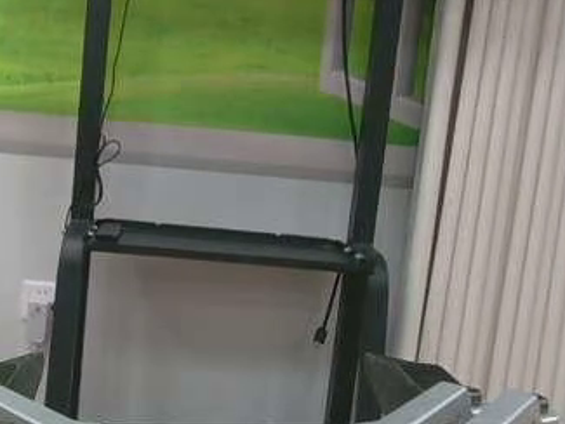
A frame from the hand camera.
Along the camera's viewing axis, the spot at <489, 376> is 1.327 metres out.
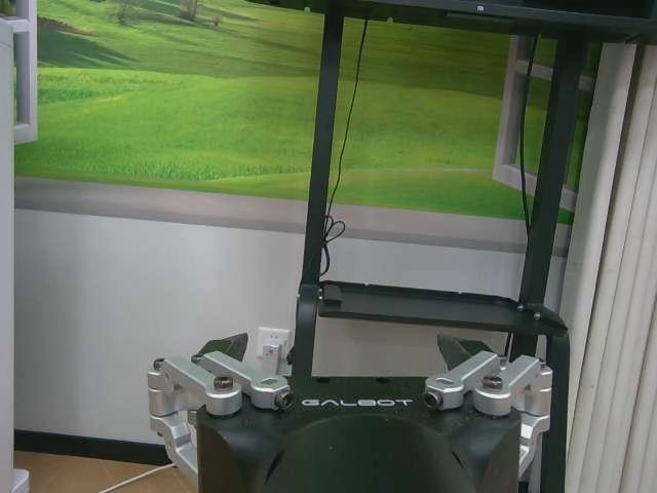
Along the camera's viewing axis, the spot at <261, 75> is 0.990 metres out.
